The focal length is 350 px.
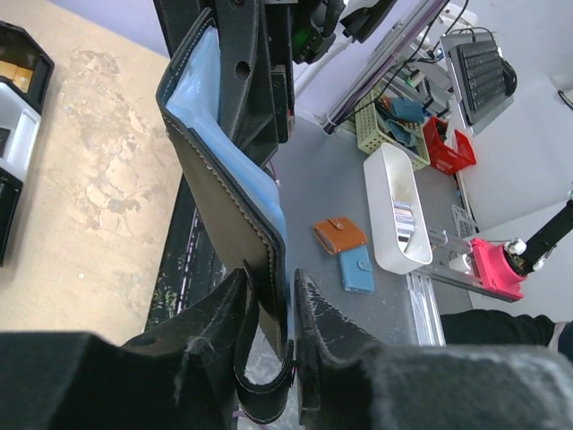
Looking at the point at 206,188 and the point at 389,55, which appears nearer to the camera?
the point at 206,188

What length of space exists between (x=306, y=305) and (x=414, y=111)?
3.603 ft

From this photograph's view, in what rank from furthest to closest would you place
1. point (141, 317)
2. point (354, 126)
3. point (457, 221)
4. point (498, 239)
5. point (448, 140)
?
point (448, 140) → point (457, 221) → point (498, 239) → point (354, 126) → point (141, 317)

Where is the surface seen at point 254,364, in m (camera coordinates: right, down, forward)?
(-0.056, 0.223, 0.531)

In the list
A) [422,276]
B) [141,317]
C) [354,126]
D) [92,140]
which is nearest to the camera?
[141,317]

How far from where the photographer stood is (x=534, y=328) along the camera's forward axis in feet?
3.27

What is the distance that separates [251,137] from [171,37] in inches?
2.62

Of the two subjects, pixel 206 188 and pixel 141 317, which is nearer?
pixel 206 188

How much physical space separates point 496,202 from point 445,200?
0.39 m

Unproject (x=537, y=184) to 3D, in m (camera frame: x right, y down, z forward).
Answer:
(1.792, -0.247, 2.502)

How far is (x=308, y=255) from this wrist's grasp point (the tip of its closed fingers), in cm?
54.8

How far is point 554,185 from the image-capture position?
2393 millimetres

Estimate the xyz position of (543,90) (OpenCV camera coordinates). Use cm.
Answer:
(194.6, -97.7, 264.7)

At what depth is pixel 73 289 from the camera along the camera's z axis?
18.04 inches

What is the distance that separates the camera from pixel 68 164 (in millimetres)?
536

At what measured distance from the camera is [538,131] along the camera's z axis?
2603mm

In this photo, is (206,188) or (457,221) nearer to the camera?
(206,188)

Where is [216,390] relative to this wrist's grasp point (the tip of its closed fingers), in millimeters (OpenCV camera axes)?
(-10, 17, -63)

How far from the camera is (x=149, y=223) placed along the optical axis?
56.0 cm

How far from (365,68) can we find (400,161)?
25.3cm

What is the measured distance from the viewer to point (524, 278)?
933 mm

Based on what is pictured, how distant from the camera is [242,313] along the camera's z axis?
0.399ft

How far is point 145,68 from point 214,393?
0.78m

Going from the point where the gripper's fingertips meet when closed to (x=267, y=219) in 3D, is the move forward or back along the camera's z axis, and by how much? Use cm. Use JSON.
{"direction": "back", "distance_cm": 3.4}

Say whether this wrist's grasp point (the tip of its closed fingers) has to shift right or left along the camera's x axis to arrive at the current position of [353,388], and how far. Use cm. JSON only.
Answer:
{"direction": "right", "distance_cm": 1.6}

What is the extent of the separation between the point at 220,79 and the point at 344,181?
71.6 cm

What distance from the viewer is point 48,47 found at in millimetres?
620
